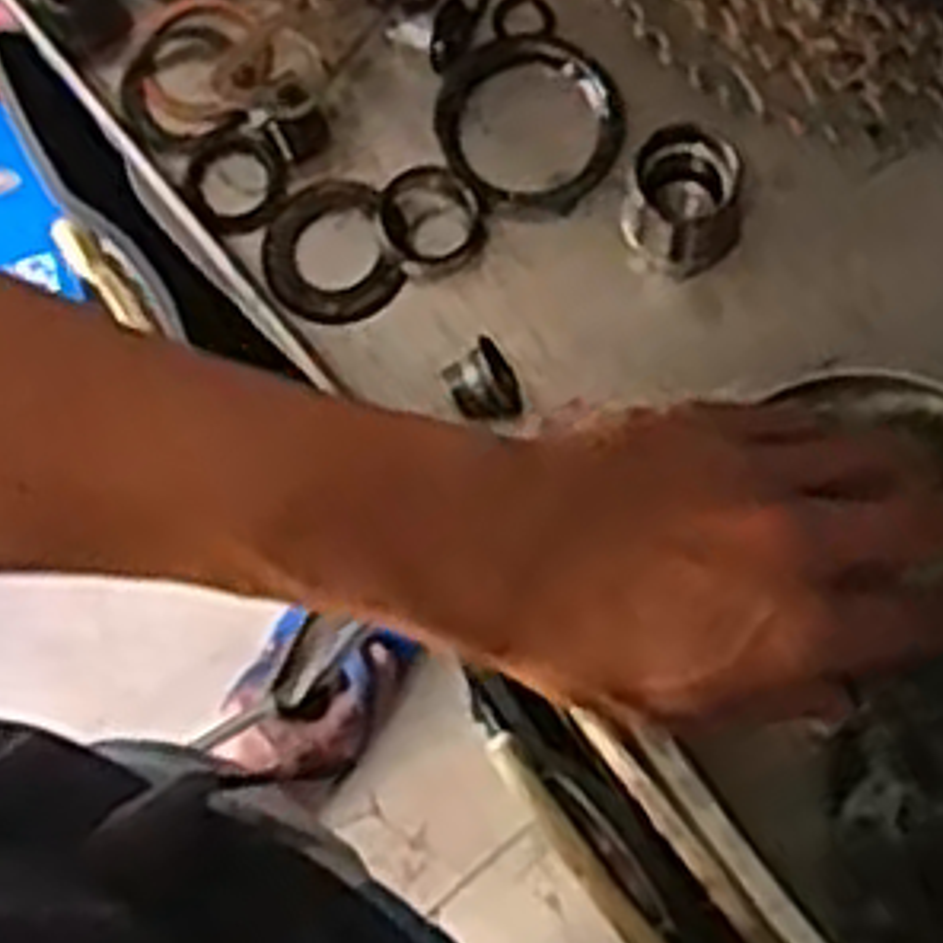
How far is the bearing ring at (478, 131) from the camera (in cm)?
60.8
